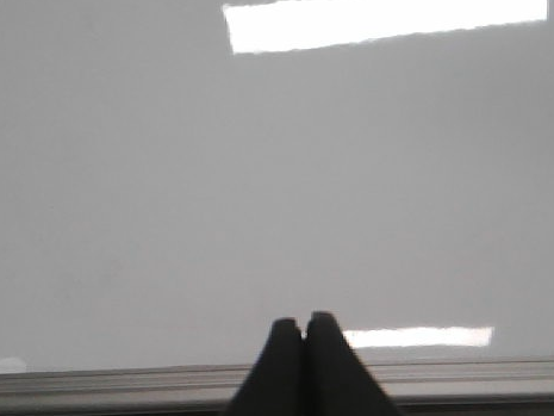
Find the distance between the surface at x=89, y=273 and the camera. (in m)
Approx. 0.319 m
Camera distance of the surface at x=359, y=42, in m?
Approx. 0.329 m
Work out how far the surface at x=2, y=175 is from the camera's viewpoint. (in m)
Approx. 0.337 m
What depth does the camera see the surface at x=135, y=234 at, in m?
Approx. 0.321 m
At what distance from the camera does the surface at x=261, y=68 appear, in m?
Approx. 0.332 m
